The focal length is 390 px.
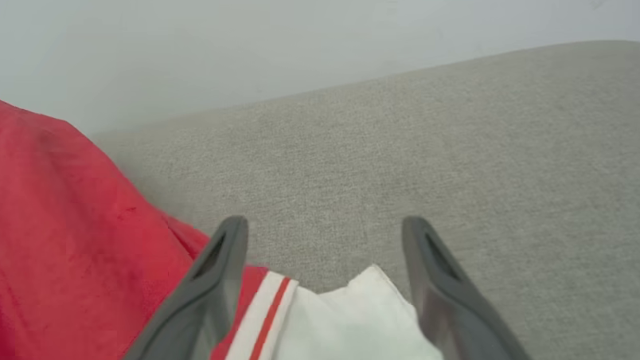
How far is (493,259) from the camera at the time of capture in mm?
197

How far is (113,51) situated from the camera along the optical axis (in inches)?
21.98

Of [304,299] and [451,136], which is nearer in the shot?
[304,299]

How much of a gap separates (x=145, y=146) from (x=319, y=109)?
0.566 feet

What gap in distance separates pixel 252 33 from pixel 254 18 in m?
0.02

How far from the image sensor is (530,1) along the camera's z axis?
1.718 ft

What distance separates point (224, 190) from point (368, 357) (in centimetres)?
16.2

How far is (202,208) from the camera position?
10.64 inches

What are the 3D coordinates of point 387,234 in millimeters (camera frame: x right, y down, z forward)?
(39, 31, 220)

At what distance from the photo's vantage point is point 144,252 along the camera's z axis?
209 mm

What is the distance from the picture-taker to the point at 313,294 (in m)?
0.20

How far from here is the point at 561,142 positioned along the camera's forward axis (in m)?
0.26

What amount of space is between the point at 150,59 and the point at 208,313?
0.57 m

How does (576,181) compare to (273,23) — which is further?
(273,23)

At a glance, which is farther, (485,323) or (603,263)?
(603,263)

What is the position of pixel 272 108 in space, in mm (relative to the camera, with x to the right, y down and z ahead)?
(-47, -71, 393)

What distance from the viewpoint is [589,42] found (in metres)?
0.40

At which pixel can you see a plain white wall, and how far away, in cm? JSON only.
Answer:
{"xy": [210, 2], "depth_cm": 52.3}
